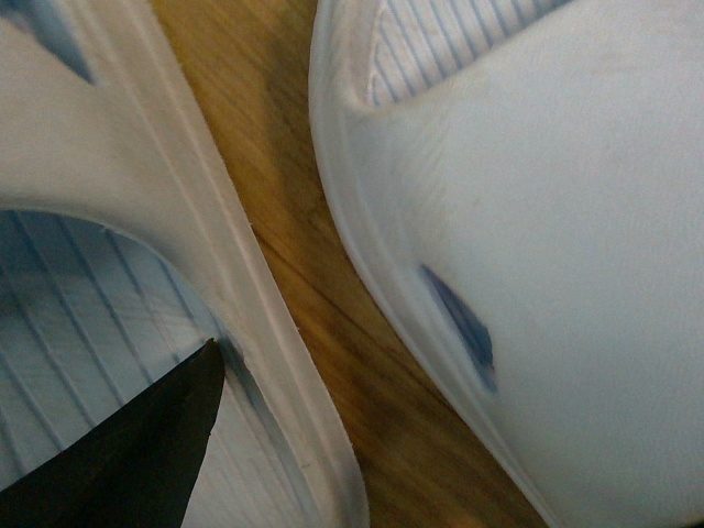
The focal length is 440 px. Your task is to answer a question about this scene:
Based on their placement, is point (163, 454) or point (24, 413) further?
point (24, 413)

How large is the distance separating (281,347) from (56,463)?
1.80 inches

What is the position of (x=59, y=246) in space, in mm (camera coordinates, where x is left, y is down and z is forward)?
(61, -5, 91)

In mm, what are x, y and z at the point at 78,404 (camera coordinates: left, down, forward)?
(61, 30, 97)

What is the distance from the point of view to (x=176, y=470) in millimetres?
79

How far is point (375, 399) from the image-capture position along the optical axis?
11.5 centimetres

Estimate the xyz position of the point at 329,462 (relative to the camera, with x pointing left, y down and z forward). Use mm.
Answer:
(5, 46, 104)

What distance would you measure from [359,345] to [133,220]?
5.9cm

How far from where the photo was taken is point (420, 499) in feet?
0.40

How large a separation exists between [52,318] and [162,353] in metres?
0.02

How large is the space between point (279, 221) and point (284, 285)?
16 mm

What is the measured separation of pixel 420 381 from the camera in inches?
4.46

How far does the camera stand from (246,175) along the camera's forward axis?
0.10m

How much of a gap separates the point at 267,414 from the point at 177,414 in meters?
0.04

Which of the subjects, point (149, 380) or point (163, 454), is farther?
point (149, 380)

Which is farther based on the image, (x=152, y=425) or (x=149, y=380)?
(x=149, y=380)

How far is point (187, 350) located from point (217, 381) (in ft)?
0.04

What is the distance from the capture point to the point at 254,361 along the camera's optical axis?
0.306 feet

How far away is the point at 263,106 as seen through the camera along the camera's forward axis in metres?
0.10

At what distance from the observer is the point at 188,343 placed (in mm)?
101

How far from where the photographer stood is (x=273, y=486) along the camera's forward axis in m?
0.11
